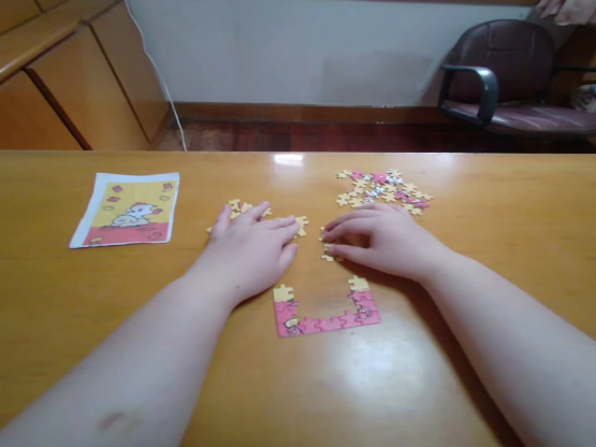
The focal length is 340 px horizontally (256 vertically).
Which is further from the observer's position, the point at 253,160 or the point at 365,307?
the point at 253,160

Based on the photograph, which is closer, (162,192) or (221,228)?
(221,228)

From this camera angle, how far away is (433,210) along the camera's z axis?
0.45 m

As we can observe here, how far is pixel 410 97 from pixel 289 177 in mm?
1688

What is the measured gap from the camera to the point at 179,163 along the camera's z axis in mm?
494

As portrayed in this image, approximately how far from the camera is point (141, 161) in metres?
0.49

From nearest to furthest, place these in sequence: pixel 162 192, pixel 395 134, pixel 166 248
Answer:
1. pixel 166 248
2. pixel 162 192
3. pixel 395 134

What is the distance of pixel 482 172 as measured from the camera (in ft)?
1.65

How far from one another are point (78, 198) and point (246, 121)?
5.017ft

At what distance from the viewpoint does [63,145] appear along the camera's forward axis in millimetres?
923

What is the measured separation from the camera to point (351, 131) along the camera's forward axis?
176.4 centimetres

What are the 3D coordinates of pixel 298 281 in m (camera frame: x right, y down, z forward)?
(0.001, 0.081, 0.368)

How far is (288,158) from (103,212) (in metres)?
0.27

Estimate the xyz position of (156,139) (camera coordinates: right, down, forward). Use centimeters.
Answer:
(-66.9, -53.1, 155.3)

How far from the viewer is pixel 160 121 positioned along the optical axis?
5.193 ft

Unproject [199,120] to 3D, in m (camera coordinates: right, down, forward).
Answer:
(-0.542, -0.756, 1.804)

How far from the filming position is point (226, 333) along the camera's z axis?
32.6 centimetres

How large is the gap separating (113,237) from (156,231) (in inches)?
1.86

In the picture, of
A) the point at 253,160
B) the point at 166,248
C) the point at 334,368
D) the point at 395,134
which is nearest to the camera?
the point at 334,368

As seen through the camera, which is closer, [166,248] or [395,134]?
[166,248]

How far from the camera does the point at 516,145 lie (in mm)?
1546

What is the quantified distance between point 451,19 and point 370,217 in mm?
1728

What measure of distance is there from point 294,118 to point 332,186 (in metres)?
1.52
